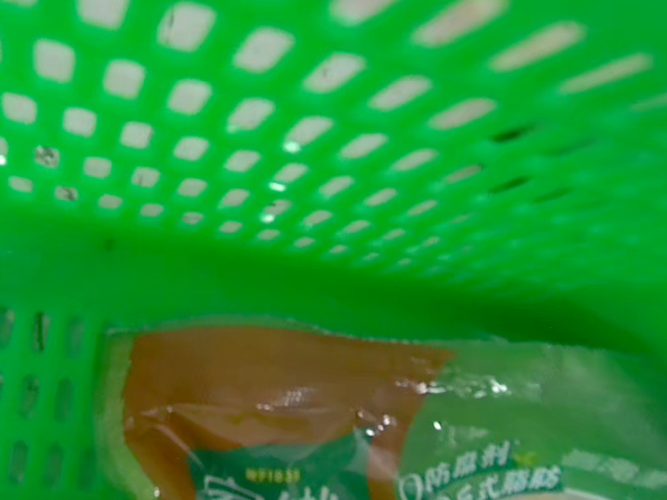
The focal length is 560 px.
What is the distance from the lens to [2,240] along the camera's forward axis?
9.6 cm

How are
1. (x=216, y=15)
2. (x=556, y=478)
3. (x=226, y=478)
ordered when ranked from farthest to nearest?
(x=556, y=478) → (x=226, y=478) → (x=216, y=15)

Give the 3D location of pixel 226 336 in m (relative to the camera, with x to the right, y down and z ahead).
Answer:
(-0.020, 0.015, 0.101)

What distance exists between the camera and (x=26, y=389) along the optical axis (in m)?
0.098

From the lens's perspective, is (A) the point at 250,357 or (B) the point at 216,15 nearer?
(B) the point at 216,15

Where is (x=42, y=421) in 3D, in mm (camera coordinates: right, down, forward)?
(-57, 32, 99)

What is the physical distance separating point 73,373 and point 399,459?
6.6cm

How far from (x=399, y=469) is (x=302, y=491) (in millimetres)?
21

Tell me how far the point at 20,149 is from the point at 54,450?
57mm

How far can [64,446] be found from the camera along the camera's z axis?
0.101 m

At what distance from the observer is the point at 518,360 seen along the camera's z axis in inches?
4.89

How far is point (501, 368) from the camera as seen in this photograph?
0.123 m

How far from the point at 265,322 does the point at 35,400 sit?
0.157 ft

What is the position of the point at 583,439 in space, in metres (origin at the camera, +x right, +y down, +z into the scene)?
(0.048, 0.036, 0.126)

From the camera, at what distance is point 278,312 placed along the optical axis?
0.119 m

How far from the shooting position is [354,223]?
9.7cm

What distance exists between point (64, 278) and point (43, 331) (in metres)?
0.011

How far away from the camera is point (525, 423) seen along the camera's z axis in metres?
0.122

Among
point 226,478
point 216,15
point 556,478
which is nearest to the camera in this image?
point 216,15

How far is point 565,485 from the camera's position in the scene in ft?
0.409

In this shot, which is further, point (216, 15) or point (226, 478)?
point (226, 478)

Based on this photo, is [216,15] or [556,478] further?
[556,478]
